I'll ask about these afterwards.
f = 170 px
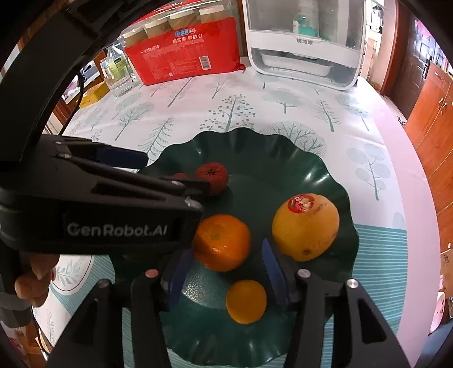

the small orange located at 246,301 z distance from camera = 0.106 m
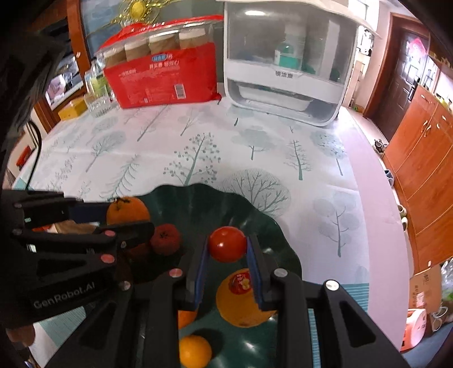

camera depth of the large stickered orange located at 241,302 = 0.106 m
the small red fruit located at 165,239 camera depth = 0.156 m
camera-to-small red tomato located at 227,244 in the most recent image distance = 0.112 m
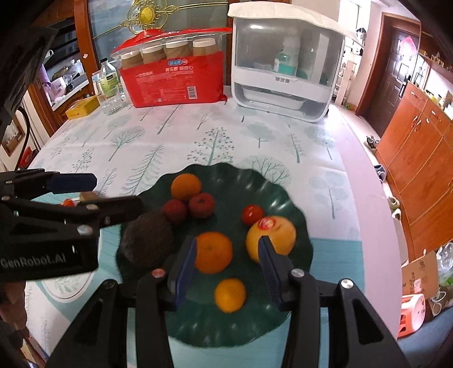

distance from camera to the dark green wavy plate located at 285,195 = 0.225 m
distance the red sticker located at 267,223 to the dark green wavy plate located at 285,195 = 0.070 m
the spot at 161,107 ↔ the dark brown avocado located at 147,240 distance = 0.418 m
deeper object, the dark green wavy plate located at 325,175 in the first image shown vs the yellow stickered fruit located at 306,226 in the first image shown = The dark green wavy plate
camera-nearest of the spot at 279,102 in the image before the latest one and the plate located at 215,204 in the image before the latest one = The plate located at 215,204 in the image before the latest one
